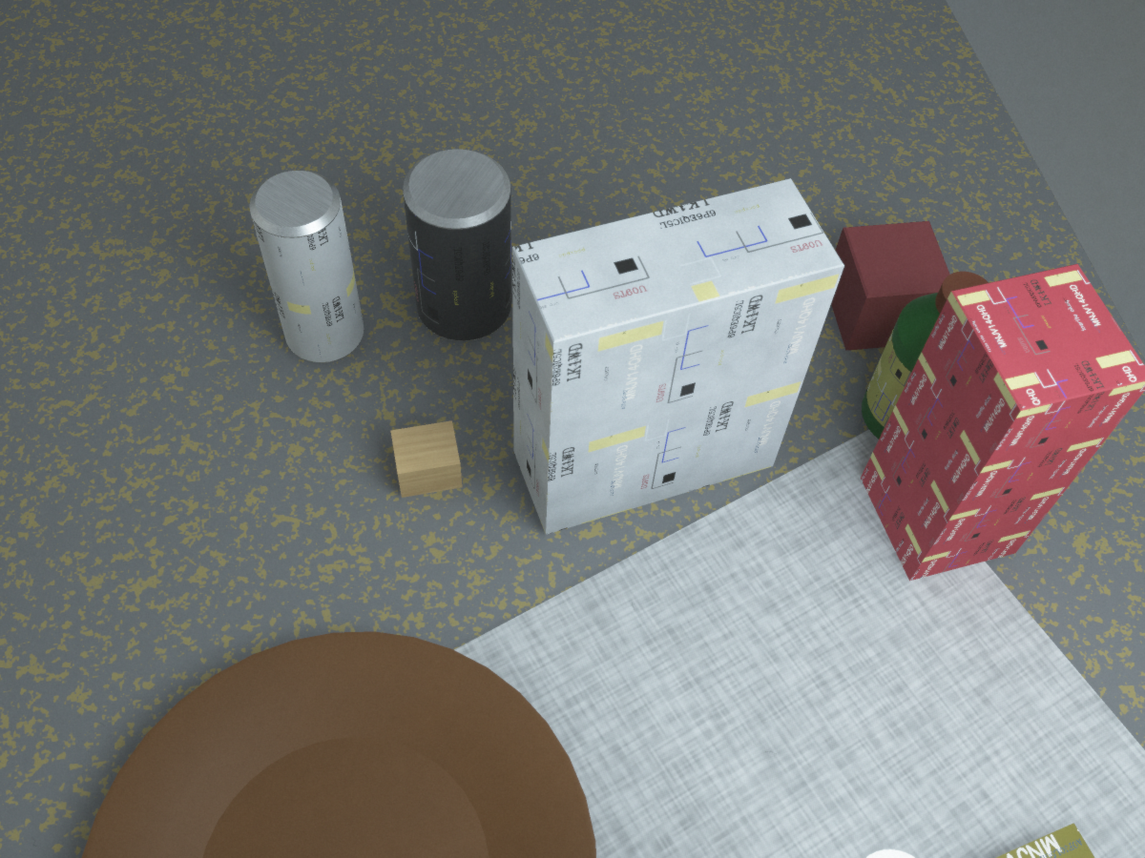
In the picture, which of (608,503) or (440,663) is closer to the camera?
(440,663)

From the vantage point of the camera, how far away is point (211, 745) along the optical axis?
0.644 m

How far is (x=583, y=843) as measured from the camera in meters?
0.617

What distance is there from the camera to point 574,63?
967 mm

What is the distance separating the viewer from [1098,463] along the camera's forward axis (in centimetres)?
78.0

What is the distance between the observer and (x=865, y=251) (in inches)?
31.13

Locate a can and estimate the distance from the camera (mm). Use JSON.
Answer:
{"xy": [460, 243], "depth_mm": 724}

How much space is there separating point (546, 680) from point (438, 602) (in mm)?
81

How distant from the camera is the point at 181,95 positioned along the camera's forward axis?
93.0cm

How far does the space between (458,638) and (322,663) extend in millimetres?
81

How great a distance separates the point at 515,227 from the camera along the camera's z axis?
34.28 inches

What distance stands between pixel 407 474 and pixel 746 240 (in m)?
0.256

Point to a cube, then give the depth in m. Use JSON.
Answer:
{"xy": [884, 278], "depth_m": 0.779}

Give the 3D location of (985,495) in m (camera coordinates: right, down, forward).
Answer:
(0.223, 0.036, 0.642)

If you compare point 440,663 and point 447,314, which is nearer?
point 440,663

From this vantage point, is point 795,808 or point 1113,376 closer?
point 1113,376

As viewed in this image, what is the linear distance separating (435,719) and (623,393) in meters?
0.210

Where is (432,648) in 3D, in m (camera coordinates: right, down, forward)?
(-0.079, 0.124, 0.669)

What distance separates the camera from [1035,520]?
698mm
